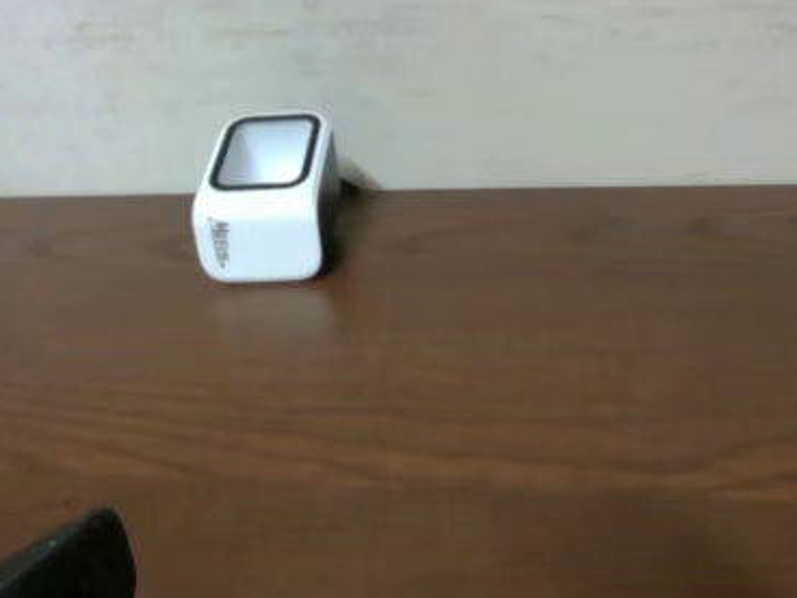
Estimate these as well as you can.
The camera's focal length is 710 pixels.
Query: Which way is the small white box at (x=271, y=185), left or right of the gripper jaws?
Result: The small white box? left.
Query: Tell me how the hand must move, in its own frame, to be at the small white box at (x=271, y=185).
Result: Go 0.133 m left, 0.055 m down and 0.386 m forward.
